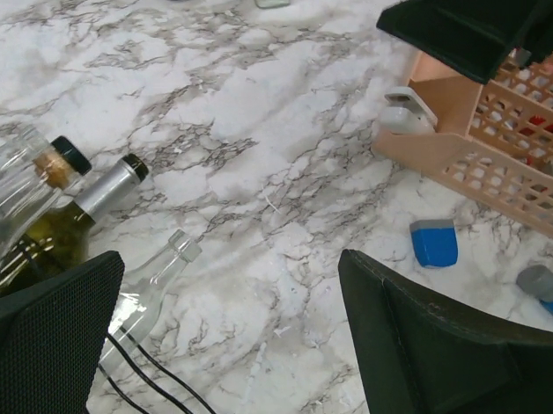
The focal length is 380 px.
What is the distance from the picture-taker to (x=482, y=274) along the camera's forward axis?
0.452 m

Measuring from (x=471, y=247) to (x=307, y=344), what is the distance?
22.7 cm

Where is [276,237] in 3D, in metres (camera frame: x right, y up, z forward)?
(-0.001, -0.033, 0.415)

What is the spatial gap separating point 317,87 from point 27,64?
0.342 metres

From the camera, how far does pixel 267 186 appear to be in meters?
0.430

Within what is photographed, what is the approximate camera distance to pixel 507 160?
40.0cm

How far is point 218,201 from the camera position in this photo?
1.356ft

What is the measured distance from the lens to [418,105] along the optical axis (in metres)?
0.415

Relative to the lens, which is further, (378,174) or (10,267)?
(378,174)

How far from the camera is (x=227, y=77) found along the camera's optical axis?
46.0 centimetres

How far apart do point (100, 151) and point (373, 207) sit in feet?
1.026

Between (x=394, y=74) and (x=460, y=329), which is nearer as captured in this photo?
(x=460, y=329)

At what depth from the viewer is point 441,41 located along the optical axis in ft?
0.795

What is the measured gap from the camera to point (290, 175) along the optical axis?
1.441ft

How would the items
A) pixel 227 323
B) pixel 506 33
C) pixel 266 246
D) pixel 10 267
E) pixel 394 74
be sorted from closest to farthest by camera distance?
pixel 506 33 → pixel 10 267 → pixel 227 323 → pixel 266 246 → pixel 394 74

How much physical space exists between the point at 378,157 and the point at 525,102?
0.160 metres

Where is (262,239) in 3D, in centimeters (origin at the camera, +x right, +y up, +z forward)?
(-1.6, -3.5, 41.1)
